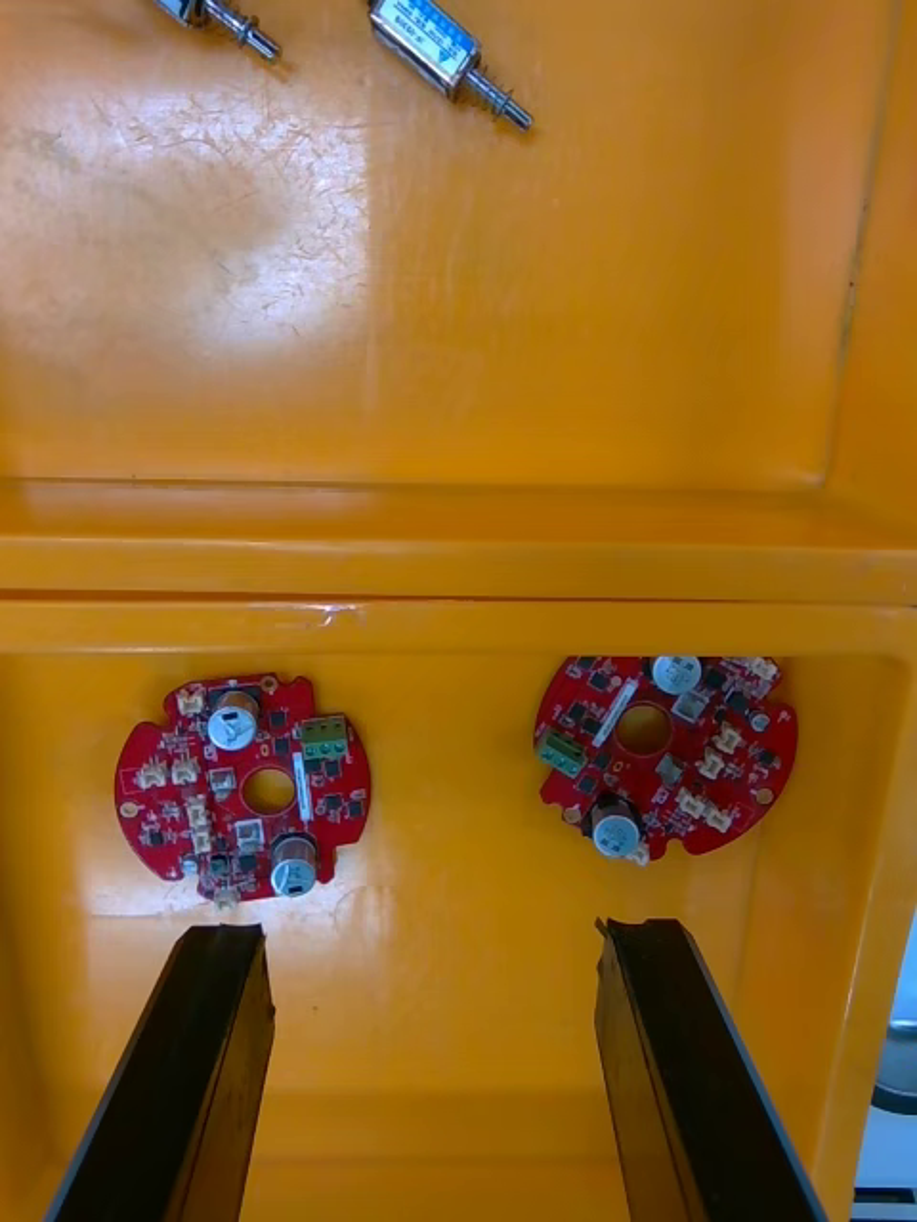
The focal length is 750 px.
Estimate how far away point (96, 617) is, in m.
0.197
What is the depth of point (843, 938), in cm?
23.7
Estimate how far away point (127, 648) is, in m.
0.198
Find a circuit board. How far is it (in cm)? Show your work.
Pixel: (253, 787)
Edges: (115, 802), (370, 774)
Size in the image = √((370 − 115)² + (802 − 774)²) = 257 px
Physical size ≈ 9.4 cm
Depth = focal length × physical size ÷ size in the image = 750 × 9.4 ÷ 257 = 27.4 cm
